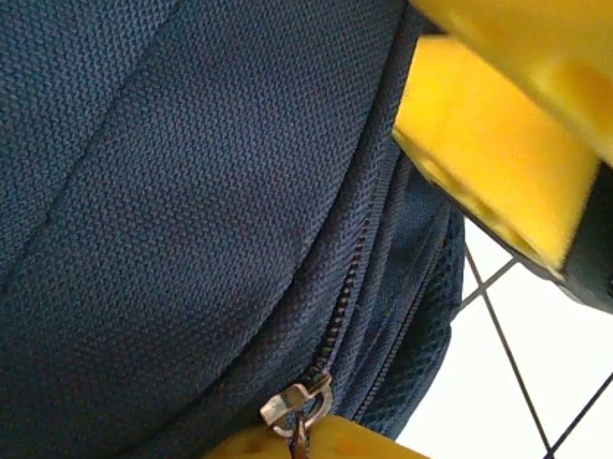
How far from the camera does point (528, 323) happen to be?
30.8 centimetres

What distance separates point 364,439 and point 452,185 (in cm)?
7.3

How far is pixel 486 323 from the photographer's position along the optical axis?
290 mm

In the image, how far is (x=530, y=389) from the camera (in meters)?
0.30

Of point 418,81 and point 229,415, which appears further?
point 418,81

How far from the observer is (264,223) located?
7.9 centimetres

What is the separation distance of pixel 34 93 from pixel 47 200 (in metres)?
0.01

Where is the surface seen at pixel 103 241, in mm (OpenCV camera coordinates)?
(-25, 1, 70)

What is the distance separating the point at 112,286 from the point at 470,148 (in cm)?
9.1

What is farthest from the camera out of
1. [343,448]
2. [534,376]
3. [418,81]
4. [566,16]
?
[534,376]

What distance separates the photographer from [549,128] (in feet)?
0.44

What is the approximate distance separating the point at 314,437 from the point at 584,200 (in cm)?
8.9

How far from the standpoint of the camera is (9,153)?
0.07 m

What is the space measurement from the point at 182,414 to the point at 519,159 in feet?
0.32

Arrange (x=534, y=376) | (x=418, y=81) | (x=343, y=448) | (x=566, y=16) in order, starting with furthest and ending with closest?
(x=534, y=376)
(x=418, y=81)
(x=343, y=448)
(x=566, y=16)

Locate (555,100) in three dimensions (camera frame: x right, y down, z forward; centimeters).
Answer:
(2.9, -1.5, 6.8)

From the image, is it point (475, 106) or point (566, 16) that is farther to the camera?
point (475, 106)

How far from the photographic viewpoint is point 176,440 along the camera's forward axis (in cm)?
6.8

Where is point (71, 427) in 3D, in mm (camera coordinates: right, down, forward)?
(-27, 23, 65)

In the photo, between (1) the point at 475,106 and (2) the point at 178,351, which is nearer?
(2) the point at 178,351

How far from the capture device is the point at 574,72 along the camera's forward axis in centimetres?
6.3

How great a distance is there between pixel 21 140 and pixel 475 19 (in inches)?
2.13

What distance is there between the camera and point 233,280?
0.08 m
